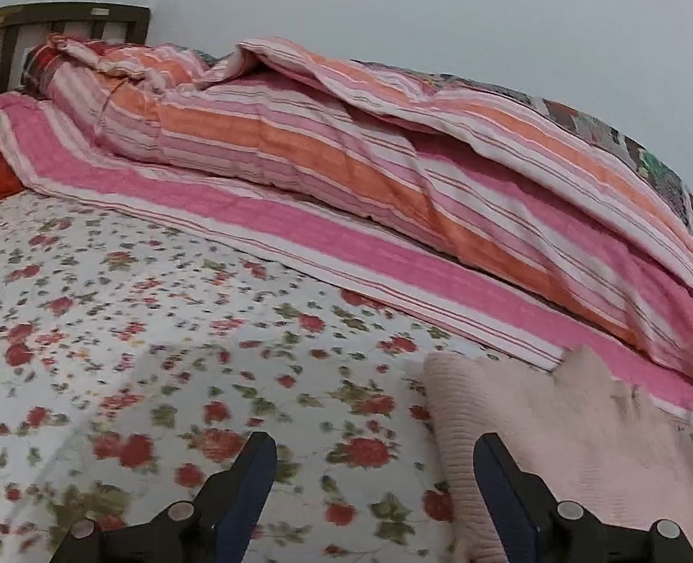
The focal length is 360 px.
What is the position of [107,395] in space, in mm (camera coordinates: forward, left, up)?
(153, 126, -52)

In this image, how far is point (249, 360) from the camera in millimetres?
206

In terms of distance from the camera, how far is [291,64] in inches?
13.91

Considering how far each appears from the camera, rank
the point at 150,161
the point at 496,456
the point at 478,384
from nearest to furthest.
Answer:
the point at 496,456 → the point at 478,384 → the point at 150,161

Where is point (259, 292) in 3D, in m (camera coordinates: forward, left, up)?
(0.272, 0.066, -0.007)

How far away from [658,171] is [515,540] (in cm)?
60.8

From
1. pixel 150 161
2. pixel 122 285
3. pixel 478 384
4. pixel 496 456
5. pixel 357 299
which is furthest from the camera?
pixel 150 161

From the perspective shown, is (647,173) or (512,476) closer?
(512,476)

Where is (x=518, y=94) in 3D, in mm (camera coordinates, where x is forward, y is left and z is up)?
(428, -232, 279)

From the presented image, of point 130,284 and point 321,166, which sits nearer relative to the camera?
point 130,284

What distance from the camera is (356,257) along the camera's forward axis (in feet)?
1.14

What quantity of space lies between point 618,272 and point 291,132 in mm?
384

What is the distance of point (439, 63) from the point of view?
1.873 ft

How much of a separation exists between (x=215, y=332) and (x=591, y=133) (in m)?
0.52

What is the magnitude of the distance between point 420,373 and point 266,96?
344mm

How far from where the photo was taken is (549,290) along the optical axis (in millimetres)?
354

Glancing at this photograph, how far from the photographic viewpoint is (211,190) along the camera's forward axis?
0.39m

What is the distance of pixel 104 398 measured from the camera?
150 mm

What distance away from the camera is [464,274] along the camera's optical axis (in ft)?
1.23

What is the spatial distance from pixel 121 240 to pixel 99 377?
168 millimetres

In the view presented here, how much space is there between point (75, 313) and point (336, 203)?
11.19 inches

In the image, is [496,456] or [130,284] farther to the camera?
[130,284]

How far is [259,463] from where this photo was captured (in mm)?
93
